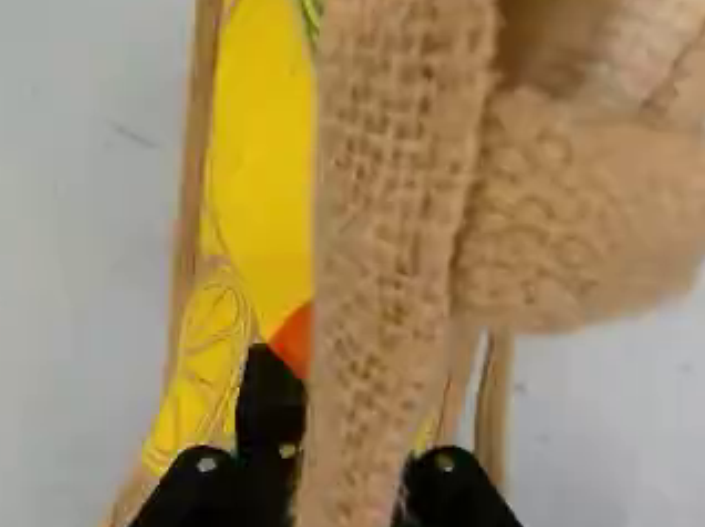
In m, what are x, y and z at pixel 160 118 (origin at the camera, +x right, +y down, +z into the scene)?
(-0.190, -0.143, 0.503)

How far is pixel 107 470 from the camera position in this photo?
24.36 inches

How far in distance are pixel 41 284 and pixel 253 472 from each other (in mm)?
530

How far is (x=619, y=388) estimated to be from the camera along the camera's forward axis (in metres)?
0.583

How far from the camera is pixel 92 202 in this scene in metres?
0.527

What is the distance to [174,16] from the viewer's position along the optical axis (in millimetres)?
476

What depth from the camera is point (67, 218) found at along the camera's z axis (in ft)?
1.744

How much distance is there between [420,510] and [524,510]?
57.1 centimetres

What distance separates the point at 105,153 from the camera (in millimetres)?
513

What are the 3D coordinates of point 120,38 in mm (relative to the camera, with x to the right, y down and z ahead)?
(-222, -214, 481)

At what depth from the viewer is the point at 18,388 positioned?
1.928ft

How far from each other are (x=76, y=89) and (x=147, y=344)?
27.5 centimetres

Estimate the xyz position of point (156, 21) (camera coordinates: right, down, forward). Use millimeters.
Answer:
(-186, -229, 477)

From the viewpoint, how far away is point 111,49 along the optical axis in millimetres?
484

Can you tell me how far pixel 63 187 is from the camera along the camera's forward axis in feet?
1.713
